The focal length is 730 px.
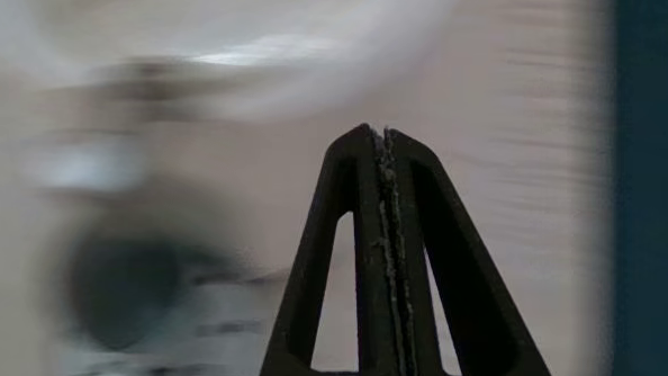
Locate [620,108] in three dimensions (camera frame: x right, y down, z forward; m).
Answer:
(0.368, -0.103, 0.946)

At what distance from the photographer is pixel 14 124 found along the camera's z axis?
0.546 m

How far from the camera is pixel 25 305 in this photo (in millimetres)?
491

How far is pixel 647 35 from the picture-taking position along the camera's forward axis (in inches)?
39.23

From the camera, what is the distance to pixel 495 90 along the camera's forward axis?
584 mm

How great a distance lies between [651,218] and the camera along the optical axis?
884mm

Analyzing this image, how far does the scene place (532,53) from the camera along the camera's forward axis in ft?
1.969

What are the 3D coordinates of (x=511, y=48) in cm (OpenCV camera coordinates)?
(14.5, -11.4, 60.1)

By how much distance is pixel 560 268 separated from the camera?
525 mm

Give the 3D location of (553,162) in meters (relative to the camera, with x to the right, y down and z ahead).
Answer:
(0.168, -0.019, 0.561)

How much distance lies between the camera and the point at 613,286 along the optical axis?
850mm

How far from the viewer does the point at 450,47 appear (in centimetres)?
59.9
